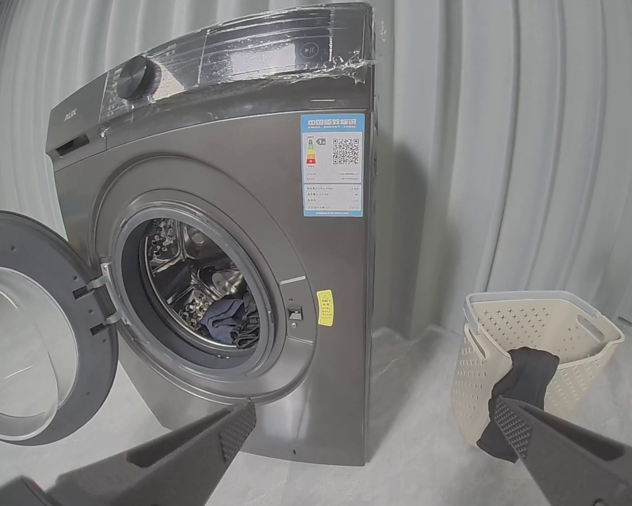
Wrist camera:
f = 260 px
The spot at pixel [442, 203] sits 0.765 m from the camera.
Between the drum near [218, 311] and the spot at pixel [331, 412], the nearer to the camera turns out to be the spot at pixel [331, 412].
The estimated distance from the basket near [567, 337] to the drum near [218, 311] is 0.958 m.
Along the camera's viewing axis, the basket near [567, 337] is 0.485 m out.
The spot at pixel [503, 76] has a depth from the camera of 0.551 m.
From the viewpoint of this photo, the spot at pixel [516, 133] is 0.646 m away.
